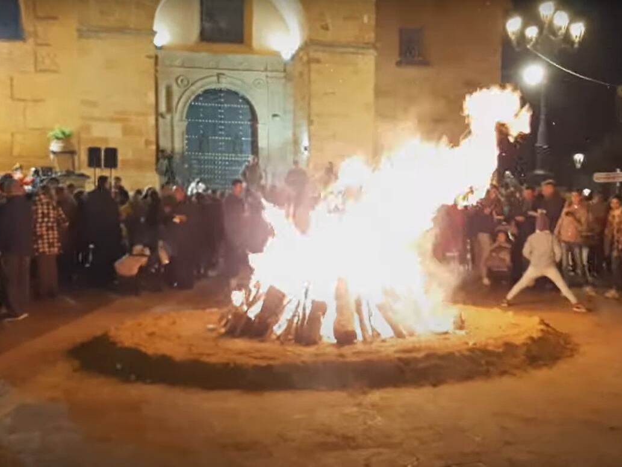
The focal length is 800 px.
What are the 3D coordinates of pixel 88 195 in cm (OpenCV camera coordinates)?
(-406, -69, 1474)

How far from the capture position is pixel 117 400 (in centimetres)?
751

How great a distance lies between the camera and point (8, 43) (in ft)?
71.3

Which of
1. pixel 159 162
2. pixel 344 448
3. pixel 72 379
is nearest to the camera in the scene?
pixel 344 448

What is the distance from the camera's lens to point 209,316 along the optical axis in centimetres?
1126

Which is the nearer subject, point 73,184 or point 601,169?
point 73,184

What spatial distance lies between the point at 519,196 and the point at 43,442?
12041 mm

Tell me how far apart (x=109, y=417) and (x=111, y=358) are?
1.94m

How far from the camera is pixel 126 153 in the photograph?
2177 centimetres

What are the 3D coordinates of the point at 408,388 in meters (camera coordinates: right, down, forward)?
(0.95, 1.51, 7.84)

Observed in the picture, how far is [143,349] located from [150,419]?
1.90 m

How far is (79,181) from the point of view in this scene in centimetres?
2038

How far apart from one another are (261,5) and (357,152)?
19.1 ft

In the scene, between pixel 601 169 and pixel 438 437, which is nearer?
pixel 438 437

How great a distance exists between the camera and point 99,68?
21.5 metres

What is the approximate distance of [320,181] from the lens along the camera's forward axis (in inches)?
848

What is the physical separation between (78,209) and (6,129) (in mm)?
8056

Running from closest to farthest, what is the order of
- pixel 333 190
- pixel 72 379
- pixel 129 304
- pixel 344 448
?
pixel 344 448, pixel 72 379, pixel 129 304, pixel 333 190

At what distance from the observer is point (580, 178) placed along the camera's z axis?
31.4m

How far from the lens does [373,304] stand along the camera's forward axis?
9951mm

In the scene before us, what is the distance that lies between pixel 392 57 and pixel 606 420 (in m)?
20.3

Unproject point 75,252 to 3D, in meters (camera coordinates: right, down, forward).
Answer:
(-4.46, 0.35, 15.27)
